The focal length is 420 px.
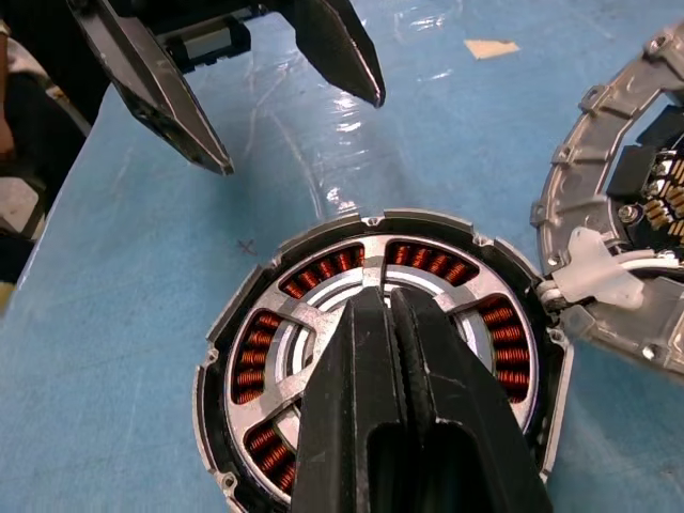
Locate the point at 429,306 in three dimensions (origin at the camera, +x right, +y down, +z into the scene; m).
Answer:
(0.019, 0.009, 0.086)

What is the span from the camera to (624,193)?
0.333 ft

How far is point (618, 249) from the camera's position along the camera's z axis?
0.318 ft

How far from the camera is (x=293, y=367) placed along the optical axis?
0.115 meters

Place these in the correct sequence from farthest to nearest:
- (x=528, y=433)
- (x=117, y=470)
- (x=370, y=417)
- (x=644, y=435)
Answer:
(x=117, y=470)
(x=644, y=435)
(x=528, y=433)
(x=370, y=417)

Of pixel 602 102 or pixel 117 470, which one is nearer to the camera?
pixel 602 102

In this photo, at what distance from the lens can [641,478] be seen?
105 mm

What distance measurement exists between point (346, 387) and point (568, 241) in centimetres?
7.4

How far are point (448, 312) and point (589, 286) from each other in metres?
0.033

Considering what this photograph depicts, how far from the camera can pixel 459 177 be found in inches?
7.37

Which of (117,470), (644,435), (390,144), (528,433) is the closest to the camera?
(528,433)

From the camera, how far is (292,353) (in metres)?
0.119

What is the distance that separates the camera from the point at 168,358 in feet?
0.533

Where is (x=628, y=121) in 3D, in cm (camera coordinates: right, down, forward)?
(7.4, -3.5, 10.7)

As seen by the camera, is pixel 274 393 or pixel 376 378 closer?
pixel 376 378

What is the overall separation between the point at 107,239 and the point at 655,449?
238 millimetres

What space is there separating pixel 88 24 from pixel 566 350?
165mm

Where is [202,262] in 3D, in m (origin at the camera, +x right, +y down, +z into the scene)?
(-0.060, 0.001, 0.192)

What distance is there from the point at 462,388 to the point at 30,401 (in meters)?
0.177

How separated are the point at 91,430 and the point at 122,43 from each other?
0.131m

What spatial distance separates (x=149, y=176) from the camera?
0.250 metres

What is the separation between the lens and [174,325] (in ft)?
0.567
